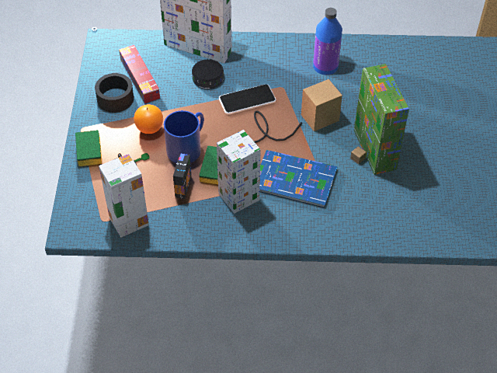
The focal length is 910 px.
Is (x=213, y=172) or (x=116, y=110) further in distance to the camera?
(x=116, y=110)

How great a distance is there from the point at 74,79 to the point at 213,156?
1.378m

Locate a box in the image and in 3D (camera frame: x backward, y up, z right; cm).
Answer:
(380,118), at (-210.9, 15.8, 30.9)

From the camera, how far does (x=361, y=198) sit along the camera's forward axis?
7.238ft

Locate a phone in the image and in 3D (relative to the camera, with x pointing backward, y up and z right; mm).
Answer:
[247,99], at (-2395, 231, -3)

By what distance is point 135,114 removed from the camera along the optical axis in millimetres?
2298

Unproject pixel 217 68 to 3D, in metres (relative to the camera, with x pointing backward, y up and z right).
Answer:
(-2.427, 0.315, -0.084)

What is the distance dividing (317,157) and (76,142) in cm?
60.7

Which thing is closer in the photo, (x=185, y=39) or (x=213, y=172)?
(x=213, y=172)

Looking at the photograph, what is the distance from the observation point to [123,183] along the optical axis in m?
1.990

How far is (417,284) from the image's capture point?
2.904 meters

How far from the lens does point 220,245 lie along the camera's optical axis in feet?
6.959

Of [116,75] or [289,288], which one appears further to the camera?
[289,288]

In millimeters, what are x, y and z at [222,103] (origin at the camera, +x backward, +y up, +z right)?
(-2384, 218, -69)

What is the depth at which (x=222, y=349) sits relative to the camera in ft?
9.061

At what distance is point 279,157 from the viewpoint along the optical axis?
7.445 feet

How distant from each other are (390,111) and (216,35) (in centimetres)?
58.2

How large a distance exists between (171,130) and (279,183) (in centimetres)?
30.6

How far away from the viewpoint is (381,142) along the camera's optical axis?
215.4 cm
